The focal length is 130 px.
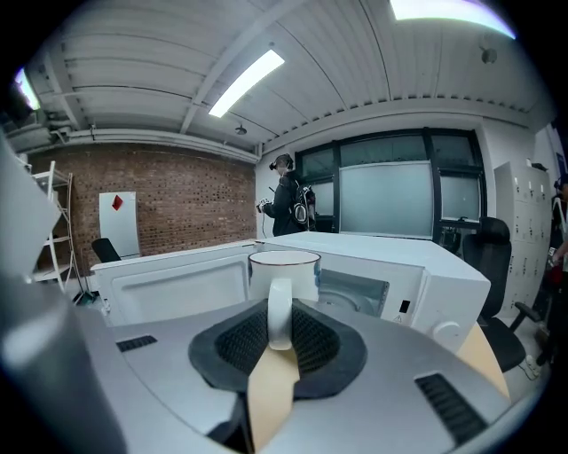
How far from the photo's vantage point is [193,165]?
2.271 m

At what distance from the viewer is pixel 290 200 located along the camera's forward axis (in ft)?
4.217

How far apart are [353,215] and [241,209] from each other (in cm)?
251.5

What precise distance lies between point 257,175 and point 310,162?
140.5 cm

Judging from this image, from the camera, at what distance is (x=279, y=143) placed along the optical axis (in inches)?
106.79

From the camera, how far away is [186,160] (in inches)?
85.19

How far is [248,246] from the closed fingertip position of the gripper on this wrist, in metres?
0.226

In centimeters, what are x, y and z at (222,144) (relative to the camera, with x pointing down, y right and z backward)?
(-171.9, -116.8, -228.0)

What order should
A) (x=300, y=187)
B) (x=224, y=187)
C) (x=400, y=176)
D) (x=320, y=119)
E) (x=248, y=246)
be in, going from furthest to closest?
1. (x=224, y=187)
2. (x=320, y=119)
3. (x=400, y=176)
4. (x=300, y=187)
5. (x=248, y=246)

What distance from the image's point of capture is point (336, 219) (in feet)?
8.227

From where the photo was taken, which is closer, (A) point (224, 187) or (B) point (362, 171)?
(B) point (362, 171)

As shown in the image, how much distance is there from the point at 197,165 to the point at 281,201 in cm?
227.9

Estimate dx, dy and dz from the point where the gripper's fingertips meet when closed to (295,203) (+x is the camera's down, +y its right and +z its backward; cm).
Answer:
(-33.0, 14.3, -120.4)

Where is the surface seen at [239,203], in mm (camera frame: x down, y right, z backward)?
(-683, -1025, -3165)

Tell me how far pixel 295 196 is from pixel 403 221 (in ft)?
6.449

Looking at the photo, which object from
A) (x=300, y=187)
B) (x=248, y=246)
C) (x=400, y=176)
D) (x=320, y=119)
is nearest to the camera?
(x=248, y=246)

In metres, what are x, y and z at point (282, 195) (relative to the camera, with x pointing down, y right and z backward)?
(-0.349, 0.013, -1.277)

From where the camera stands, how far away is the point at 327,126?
6.559 ft

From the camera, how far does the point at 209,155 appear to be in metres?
2.480

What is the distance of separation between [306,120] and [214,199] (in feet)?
8.092

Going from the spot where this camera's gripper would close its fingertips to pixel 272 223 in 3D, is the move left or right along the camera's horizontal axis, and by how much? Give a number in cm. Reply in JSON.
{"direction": "left", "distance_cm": 22.0}

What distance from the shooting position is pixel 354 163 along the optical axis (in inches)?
88.37

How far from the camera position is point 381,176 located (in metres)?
1.936

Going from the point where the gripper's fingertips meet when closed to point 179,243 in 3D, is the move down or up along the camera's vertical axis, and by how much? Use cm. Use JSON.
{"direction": "down", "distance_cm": 17.4}

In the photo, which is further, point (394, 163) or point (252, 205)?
point (252, 205)

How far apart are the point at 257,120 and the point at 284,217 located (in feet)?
6.986

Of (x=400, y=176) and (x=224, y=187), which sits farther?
(x=224, y=187)
